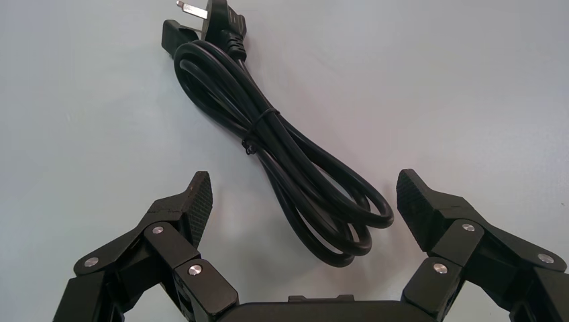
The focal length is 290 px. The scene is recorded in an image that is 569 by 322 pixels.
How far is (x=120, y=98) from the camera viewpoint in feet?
0.80

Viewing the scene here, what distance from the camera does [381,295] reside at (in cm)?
16.6

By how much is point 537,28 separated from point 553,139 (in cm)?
9.3

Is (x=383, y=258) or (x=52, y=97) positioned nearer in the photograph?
(x=383, y=258)

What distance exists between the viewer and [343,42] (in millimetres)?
236

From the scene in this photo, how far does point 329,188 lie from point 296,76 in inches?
4.27

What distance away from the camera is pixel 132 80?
0.25m

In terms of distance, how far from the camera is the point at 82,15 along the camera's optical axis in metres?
0.29

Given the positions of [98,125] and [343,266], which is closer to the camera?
[343,266]

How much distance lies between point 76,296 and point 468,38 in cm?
27.8

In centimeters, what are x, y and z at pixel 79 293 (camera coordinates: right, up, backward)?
(-5.7, -3.6, -8.0)

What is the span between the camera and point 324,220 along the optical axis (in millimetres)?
159

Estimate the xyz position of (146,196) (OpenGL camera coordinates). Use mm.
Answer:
(-99, -23, -208)

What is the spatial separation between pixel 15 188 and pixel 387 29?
0.32 metres

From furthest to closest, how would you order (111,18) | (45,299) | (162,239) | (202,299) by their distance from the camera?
(111,18), (45,299), (162,239), (202,299)

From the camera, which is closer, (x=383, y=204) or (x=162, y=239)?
(x=162, y=239)

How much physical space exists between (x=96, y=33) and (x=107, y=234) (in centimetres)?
19.9

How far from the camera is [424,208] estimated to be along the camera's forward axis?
12.6 centimetres

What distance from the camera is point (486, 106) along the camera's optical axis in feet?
0.65

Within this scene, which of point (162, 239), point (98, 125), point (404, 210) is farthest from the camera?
point (98, 125)

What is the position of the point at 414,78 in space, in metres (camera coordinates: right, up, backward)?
(0.096, 0.064, -0.215)

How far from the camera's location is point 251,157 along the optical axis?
209 millimetres

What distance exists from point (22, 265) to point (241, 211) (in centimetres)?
15.7
